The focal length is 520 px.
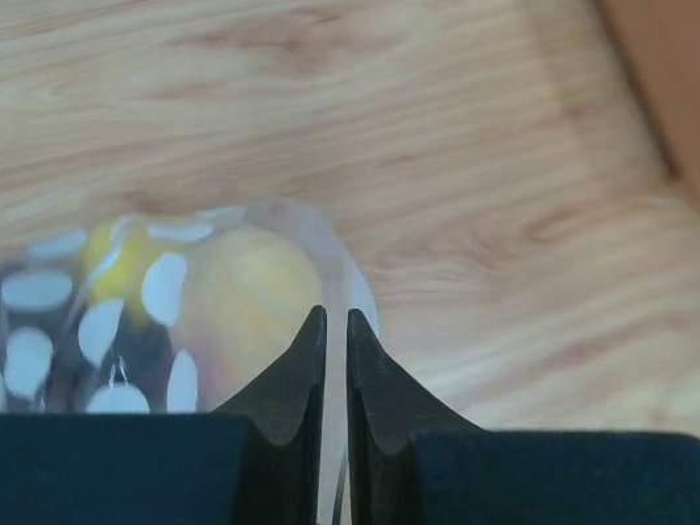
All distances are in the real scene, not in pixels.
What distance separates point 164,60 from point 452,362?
0.978 ft

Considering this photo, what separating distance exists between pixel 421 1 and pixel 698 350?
34.6 cm

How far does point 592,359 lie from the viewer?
37.9 cm

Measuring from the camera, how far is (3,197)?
332 mm

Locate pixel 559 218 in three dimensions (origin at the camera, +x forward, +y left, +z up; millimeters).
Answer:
(394, -160, 34)

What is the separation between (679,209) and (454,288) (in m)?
0.20

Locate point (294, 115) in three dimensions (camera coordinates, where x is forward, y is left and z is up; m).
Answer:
(0.374, 0.041, 0.107)

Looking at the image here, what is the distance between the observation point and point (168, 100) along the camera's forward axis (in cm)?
36.0

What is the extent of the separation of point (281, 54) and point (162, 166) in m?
0.12

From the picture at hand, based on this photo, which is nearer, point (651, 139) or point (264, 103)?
point (264, 103)

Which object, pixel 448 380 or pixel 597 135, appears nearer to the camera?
pixel 448 380

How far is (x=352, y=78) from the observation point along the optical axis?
1.265ft

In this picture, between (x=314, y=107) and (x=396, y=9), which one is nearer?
(x=314, y=107)

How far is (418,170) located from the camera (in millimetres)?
382

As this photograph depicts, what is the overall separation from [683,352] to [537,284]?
0.13m

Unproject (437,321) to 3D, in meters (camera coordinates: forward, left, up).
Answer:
(0.365, -0.061, -0.041)

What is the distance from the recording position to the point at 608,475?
32 millimetres

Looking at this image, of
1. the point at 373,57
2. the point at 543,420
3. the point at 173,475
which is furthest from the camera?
the point at 373,57

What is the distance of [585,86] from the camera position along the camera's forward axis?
417 millimetres

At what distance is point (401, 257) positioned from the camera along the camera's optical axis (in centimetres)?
36.9

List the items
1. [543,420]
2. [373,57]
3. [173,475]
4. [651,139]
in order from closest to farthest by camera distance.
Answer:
1. [173,475]
2. [543,420]
3. [373,57]
4. [651,139]

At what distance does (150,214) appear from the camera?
345 millimetres
